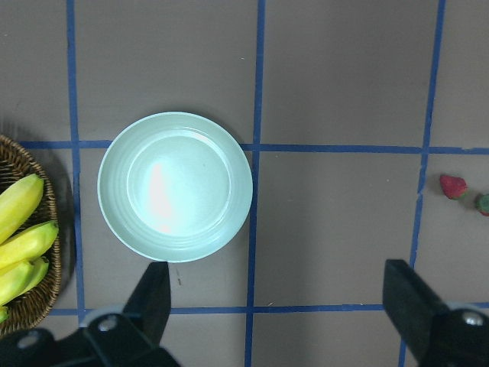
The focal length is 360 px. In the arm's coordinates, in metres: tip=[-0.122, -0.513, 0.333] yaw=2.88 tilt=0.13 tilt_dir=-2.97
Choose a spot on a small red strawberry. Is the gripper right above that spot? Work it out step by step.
Small red strawberry: pixel (454, 186)
Where the gripper would land: (235, 175)
Gap right in the image ≈ 0.306 m
Gap up in the image ≈ -0.023 m
Image right, in the arm's axes = (cos(yaw), sin(yaw)) = (cos(2.88), sin(2.88)) = (-0.966, 0.259)
Image up, in the arm's axes = (-sin(yaw), cos(yaw)) = (-0.259, -0.966)
Move = gap right × image right + gap up × image up = 0.306 × (-0.966, 0.259) + (-0.023) × (-0.259, -0.966) = (-0.290, 0.101) m
Target = tip + move = (-0.122, -0.513) + (-0.290, 0.101) = (-0.412, -0.412) m
Distance to move = √((-0.290)² + 0.101²) = 0.307 m
Lined up (within 0.02 m)? 0.307 ≥ 0.02, so no
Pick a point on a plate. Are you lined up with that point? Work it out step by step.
Plate: pixel (176, 185)
Where the gripper would land: (235, 175)
Gap right in the image ≈ -0.081 m
Gap up in the image ≈ -0.012 m
Image right, in the arm's axes = (cos(yaw), sin(yaw)) = (cos(2.88), sin(2.88)) = (-0.966, 0.259)
Image up, in the arm's axes = (-sin(yaw), cos(yaw)) = (-0.259, -0.966)
Move = gap right × image right + gap up × image up = -0.081 × (-0.966, 0.259) + (-0.012) × (-0.259, -0.966) = (0.081, -0.009) m
Target = tip + move = (-0.122, -0.513) + (0.081, -0.009) = (-0.041, -0.522) m
Distance to move = √(0.081² + (-0.009)²) = 0.081 m
Lined up (within 0.02 m)? 0.081 ≥ 0.02, so no
